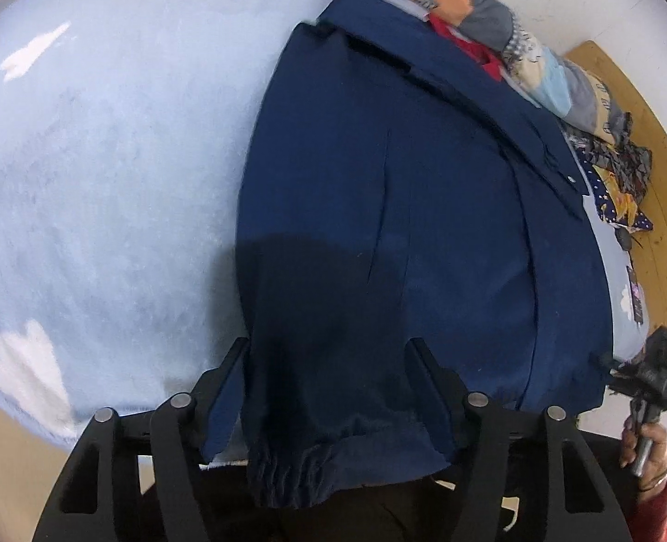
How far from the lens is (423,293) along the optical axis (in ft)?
0.548

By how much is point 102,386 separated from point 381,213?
17.6 centimetres

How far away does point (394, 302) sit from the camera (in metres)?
0.155

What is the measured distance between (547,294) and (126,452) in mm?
333

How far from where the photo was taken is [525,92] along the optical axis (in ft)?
1.756

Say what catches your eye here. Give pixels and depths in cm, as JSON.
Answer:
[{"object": "light blue bedsheet", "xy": [101, 166], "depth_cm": 10.5}, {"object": "large navy blue jacket", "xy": [402, 217], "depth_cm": 17.3}]

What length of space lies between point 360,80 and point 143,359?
24.2 centimetres

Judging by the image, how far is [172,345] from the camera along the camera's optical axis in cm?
10.6

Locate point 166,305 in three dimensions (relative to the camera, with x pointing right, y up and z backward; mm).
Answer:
(-72, -15, -108)

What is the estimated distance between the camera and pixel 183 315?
11.0cm

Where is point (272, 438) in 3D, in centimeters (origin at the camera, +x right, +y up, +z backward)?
(-2.8, -7.6, -11.2)

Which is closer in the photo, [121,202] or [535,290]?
[121,202]

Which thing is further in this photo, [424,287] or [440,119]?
[440,119]

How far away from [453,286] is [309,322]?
0.349 ft

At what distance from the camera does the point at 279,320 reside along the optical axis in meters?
0.123

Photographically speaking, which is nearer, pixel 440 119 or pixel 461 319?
pixel 461 319

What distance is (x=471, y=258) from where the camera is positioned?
0.195 m

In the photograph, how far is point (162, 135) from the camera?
122 mm
